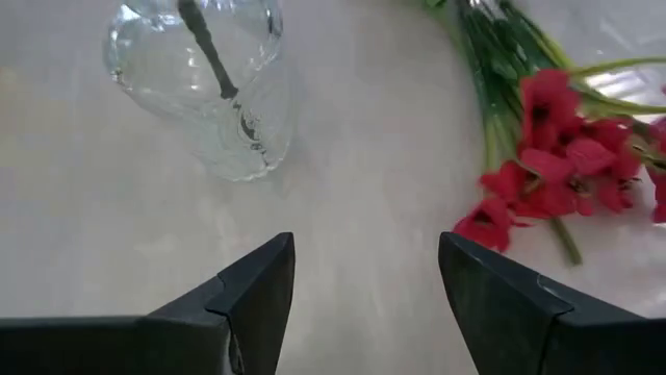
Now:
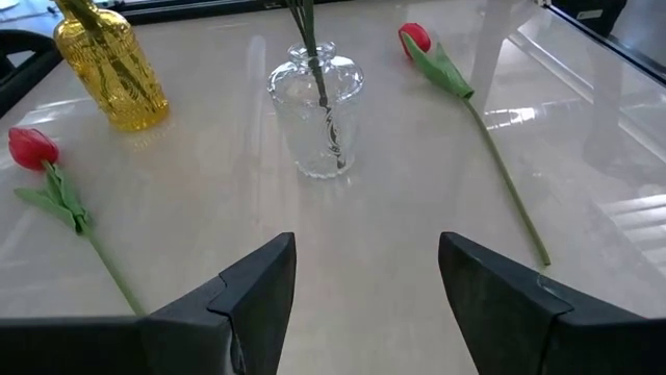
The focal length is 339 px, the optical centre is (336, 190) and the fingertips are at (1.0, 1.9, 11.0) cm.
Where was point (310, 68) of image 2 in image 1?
[184, 21]
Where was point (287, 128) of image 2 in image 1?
[168, 124]
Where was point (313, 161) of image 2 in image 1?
[228, 164]
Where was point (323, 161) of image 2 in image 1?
[242, 162]
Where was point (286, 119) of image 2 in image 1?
[161, 113]
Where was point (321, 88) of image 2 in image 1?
[214, 61]
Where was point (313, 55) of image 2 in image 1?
out of view
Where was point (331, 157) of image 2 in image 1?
[253, 156]
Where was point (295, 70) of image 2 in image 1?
[154, 26]
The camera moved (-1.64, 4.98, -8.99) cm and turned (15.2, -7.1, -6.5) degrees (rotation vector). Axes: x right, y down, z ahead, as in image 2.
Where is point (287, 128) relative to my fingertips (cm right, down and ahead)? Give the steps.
In image 1: (168, 124)
Lens distortion: small
Corrected for the turn = (168, 124) rotated by (-15.2, 7.1, 6.5) degrees = (223, 201)
Shift in y = 201 − 128 = 73 px
Pixels from centre = 201 − 190 = 11 px
Depth = (focal length × move down − pixels from centre × move ahead) ÷ shift = (339 × 4.98 − 11 × (-8.99)) ÷ 73 = (1688.22 − (-98.89)) ÷ 73 = 1787.11 ÷ 73 = 24.5 cm
Right of the camera = (x − centre x) × depth ÷ focal length = (287 − 336) × 24.5 ÷ 339 = -3.5 cm
Down from the camera = (y − centre y) × depth ÷ focal length = (128 − 190) × 24.5 ÷ 339 = -4.5 cm
From the fingertips = (right, down, depth) − fingertips = (-3.5, -4.5, 24.5) − (1.0, 1.9, 11.0) = (-4.5, -6.4, 13.5) cm
Between the fingers? no
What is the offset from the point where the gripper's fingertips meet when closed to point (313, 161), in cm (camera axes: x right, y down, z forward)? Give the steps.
In image 1: (228, 164)
Lens distortion: small
Corrected for the turn = (228, 164) rotated by (-15.2, 7.1, 6.5) degrees = (270, 244)
Shift in y = 244 − 161 = 83 px
Pixels from centre = 244 − 190 = 54 px
Depth = (focal length × move down − pixels from centre × move ahead) ÷ shift = (339 × 4.98 − 54 × (-8.99)) ÷ 83 = (1688.22 − (-485.46)) ÷ 83 = 2173.68 ÷ 83 = 26.2 cm
Right of the camera = (x − centre x) × depth ÷ focal length = (313 − 336) × 26.2 ÷ 339 = -1.8 cm
Down from the camera = (y − centre y) × depth ÷ focal length = (161 − 190) × 26.2 ÷ 339 = -2.2 cm
From the fingertips = (right, down, depth) − fingertips = (-1.8, -2.2, 26.2) − (1.0, 1.9, 11.0) = (-2.8, -4.1, 15.2) cm
Between the fingers? no
